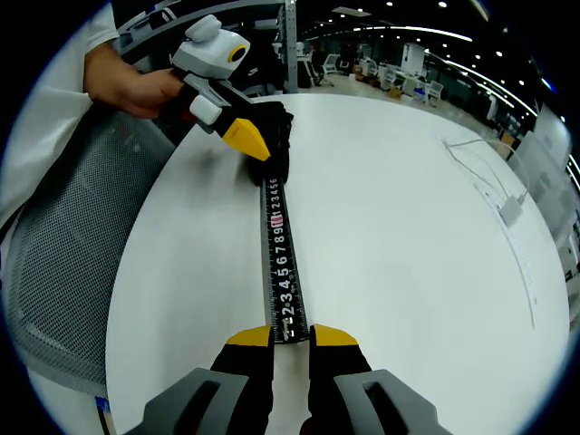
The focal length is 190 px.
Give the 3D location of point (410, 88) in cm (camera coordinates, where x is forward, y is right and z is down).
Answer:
(240.5, 226.5, -272.8)

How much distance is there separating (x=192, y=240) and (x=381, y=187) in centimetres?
22.5

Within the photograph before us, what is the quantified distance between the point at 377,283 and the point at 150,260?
0.727ft

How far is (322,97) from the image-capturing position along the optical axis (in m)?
0.44

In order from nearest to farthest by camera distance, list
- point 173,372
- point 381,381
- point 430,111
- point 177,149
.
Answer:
1. point 381,381
2. point 173,372
3. point 177,149
4. point 430,111

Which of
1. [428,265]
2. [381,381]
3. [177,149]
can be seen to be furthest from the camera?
[177,149]

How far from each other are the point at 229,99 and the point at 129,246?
0.23 m

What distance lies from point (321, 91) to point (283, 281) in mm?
3160

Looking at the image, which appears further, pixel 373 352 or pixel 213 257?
pixel 213 257

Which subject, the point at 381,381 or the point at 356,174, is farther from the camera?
the point at 356,174

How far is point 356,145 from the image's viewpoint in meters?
0.27

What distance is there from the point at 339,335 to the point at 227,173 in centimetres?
22.3

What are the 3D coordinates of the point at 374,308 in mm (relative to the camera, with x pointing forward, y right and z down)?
(136, 67, 64)

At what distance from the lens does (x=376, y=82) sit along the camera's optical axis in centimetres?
282.3

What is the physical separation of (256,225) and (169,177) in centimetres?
17.6

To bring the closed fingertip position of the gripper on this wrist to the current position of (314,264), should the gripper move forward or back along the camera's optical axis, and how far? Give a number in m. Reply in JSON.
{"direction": "forward", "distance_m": 0.035}

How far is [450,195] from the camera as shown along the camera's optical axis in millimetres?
217

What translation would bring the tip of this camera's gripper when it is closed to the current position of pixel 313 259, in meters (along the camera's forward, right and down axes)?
(0.038, 0.014, -0.036)

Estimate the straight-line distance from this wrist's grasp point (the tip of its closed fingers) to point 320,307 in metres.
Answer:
0.02

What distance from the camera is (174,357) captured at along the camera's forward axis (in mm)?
109

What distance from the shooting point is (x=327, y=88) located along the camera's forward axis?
252.8cm

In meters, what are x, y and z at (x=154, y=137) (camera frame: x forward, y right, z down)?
(0.269, -0.267, -0.180)

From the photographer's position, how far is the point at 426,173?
243mm

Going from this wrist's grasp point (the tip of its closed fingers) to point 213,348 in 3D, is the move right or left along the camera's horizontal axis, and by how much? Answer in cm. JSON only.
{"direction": "left", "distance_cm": 6.5}

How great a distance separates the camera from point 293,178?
0.23 m

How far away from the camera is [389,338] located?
12.1 centimetres

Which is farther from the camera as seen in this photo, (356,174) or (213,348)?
(356,174)
